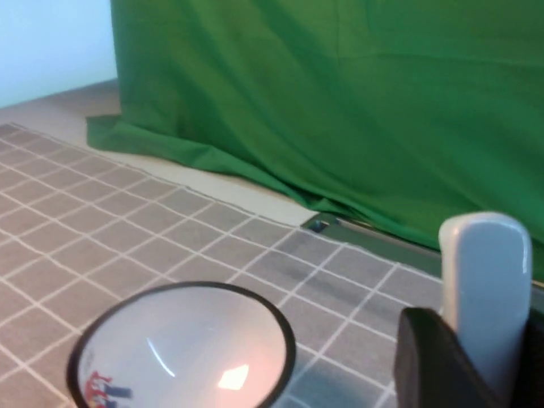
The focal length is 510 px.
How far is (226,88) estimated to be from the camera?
525mm

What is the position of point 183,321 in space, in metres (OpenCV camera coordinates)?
(-0.051, 0.068, 0.296)

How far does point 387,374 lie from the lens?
0.307m

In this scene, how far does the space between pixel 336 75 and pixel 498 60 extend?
13.0cm

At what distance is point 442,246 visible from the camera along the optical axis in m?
0.104

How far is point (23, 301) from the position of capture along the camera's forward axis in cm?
37.3

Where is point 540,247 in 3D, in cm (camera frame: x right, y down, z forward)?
(19.8, 3.2, 37.8)

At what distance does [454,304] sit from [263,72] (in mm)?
412

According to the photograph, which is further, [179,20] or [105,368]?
[179,20]

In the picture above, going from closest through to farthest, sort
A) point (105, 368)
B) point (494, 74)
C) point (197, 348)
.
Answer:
point (105, 368)
point (197, 348)
point (494, 74)

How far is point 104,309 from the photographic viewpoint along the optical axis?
364mm

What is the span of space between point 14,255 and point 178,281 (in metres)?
0.143

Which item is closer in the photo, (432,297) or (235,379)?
(235,379)

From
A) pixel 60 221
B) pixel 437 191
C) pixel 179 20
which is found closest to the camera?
pixel 437 191

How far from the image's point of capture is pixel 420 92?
1.303 ft

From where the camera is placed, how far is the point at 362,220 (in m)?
0.460

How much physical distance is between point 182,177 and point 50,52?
0.465 m

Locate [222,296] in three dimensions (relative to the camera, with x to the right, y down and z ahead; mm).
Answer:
(-29, 54, 298)

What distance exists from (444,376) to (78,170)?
1.778ft

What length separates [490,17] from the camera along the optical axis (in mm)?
353

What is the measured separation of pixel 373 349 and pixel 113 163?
37.8cm

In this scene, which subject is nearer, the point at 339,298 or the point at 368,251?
the point at 339,298

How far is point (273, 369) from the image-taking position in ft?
0.819
